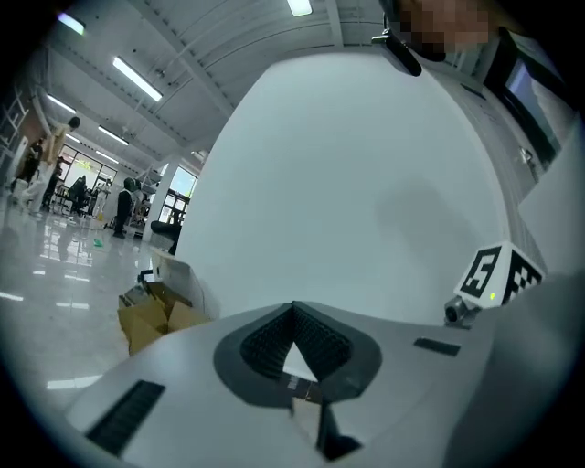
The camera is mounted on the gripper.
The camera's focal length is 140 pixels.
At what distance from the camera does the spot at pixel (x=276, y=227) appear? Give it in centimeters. 44.2 cm
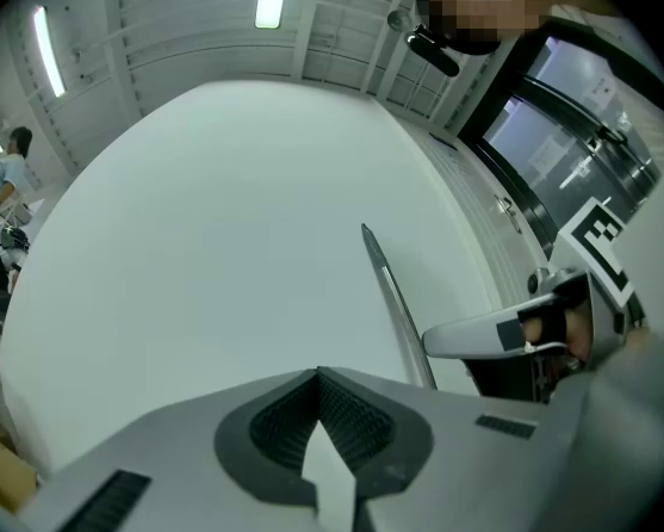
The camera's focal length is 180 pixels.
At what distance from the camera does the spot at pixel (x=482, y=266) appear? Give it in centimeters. 52.2 cm
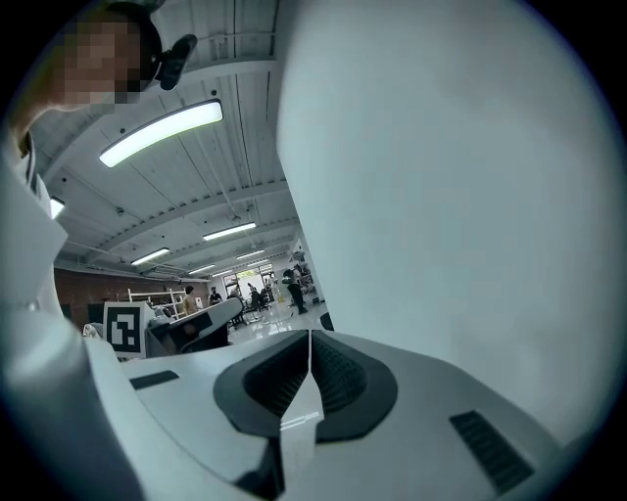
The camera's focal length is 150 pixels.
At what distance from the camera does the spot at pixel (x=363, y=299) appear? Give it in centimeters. 68.0 cm
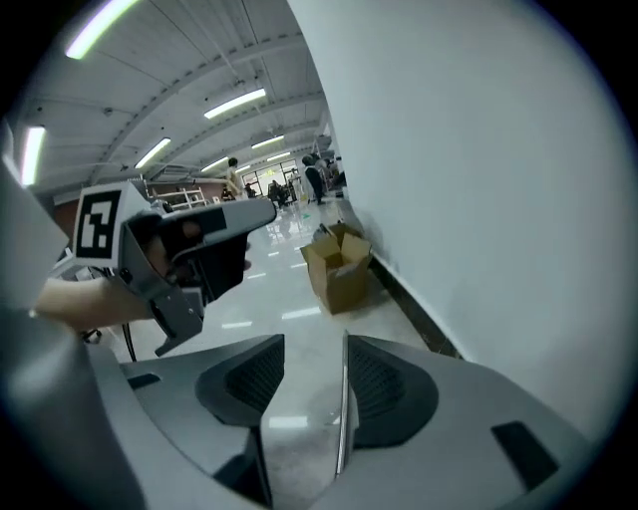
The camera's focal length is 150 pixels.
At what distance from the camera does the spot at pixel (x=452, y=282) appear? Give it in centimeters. 25.5 cm
